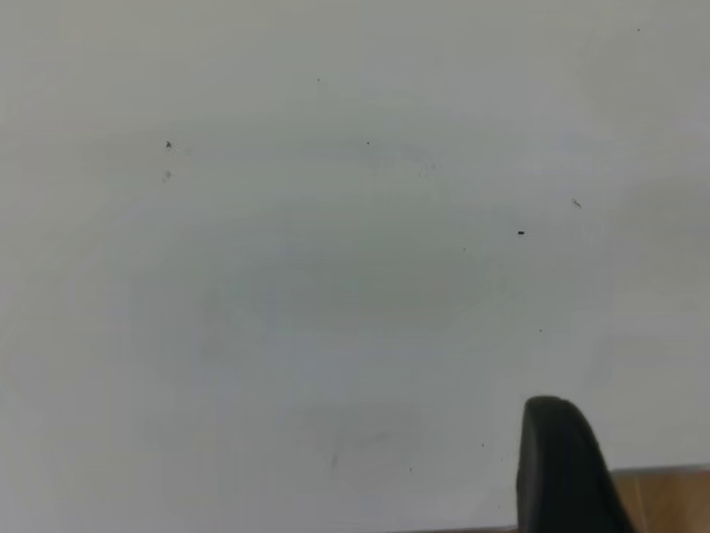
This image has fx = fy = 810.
Under 0.8 meters from the camera, the spot at pixel (386, 266)?
A. No B. Yes
=> B
Does the gap between the lens and the spot at pixel (106, 302) exceed 0.98 meters?
A. No B. Yes
=> A
Is it the case that the spot at pixel (483, 64) lies farther from the camera than the spot at pixel (479, 332)?
A. Yes B. No
=> A
How much is the distance from the spot at pixel (578, 316) to the spot at pixel (386, 266)?
A. 0.07 meters B. 0.11 meters
=> B
depth of the spot at pixel (557, 167)
A. 0.47 meters B. 0.26 meters
=> A
In the actual world, the spot at pixel (557, 167) is how far from the spot at pixel (479, 332)?
A. 0.11 meters B. 0.24 meters C. 0.49 meters D. 1.02 meters
=> A
Find the distance between the spot at pixel (578, 316) and the camera.
A. 0.11 meters B. 0.44 meters C. 0.22 meters
=> B
What's the z-distance of the spot at pixel (648, 315) from the camera?
A. 1.56 meters B. 0.83 meters C. 0.44 meters D. 0.23 meters
=> C
